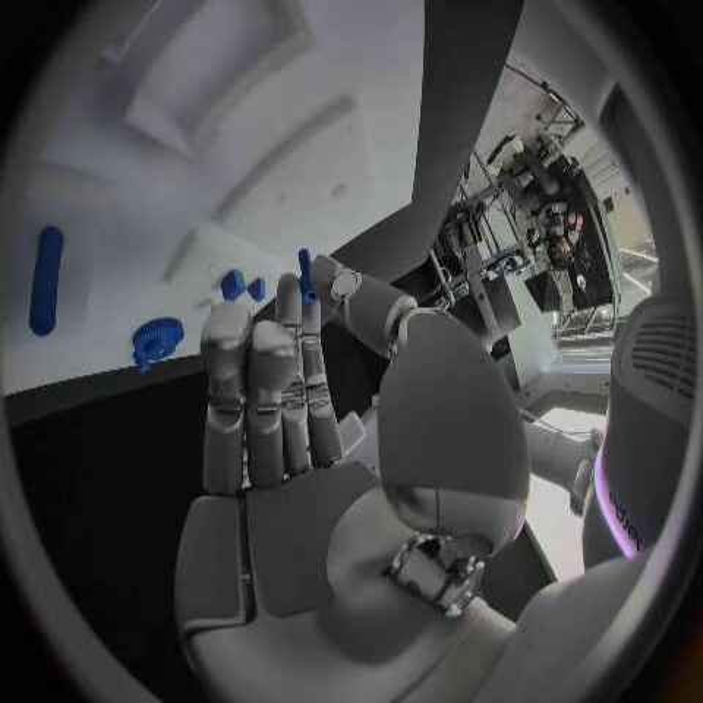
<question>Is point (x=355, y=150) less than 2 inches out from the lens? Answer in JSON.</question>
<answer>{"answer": false}</answer>
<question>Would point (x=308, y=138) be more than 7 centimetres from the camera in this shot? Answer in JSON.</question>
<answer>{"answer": true}</answer>
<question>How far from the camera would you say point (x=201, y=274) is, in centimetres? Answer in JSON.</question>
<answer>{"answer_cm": 15.0}</answer>
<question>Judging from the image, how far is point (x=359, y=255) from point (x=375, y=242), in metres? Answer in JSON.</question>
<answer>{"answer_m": 0.034}</answer>
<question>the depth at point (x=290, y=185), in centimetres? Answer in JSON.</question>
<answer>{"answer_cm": 12.2}</answer>
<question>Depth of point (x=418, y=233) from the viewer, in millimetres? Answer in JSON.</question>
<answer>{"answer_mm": 353}</answer>
